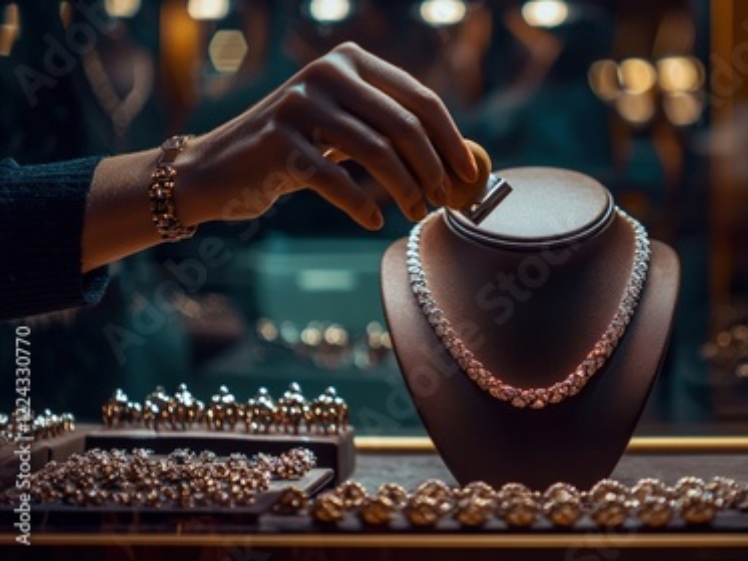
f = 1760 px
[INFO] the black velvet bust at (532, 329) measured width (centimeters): 19.0
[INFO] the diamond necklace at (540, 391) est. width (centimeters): 12.9
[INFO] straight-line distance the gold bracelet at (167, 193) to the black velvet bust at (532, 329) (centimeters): 26.6
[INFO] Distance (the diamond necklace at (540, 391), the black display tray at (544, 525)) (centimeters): 16.8
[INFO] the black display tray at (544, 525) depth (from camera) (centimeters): 102.3
